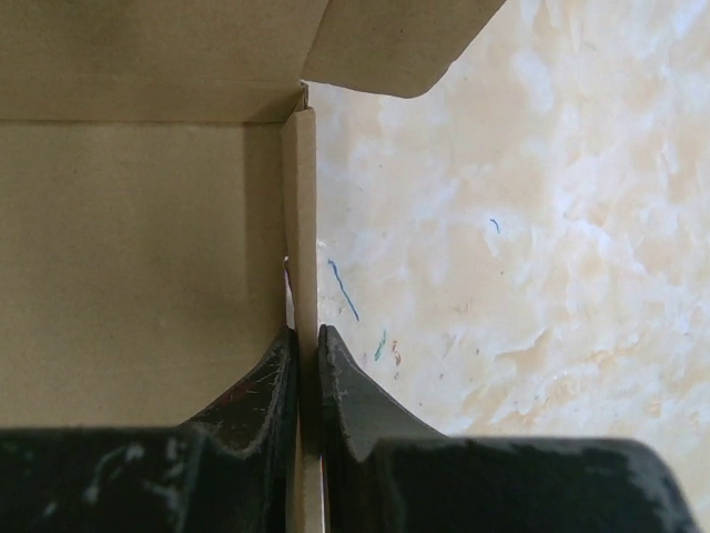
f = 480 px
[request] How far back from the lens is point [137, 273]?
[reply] In this image, the depth of point [137, 273] is roughly 5.4 inches.
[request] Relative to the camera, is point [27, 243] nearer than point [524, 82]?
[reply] Yes.
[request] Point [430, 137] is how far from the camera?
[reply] From the viewpoint of this photo, point [430, 137] is 6.9 inches away.
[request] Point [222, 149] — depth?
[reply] The camera sees point [222, 149] at a depth of 5.5 inches.
